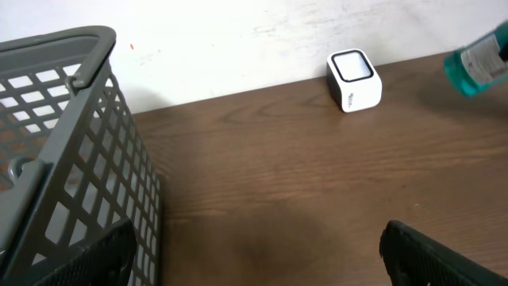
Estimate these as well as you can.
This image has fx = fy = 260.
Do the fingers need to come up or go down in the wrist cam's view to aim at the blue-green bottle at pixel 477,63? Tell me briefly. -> Up, in the camera frame.
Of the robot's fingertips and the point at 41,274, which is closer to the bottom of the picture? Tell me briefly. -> The point at 41,274 is closer to the bottom edge than the robot's fingertips.
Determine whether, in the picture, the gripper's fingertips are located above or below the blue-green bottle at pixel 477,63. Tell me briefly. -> The gripper's fingertips appear below the blue-green bottle at pixel 477,63 in the picture.
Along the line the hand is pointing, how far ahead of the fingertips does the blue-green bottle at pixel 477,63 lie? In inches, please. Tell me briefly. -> 12.0 inches more.
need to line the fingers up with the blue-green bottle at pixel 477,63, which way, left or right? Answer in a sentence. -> For the blue-green bottle at pixel 477,63, it's right.
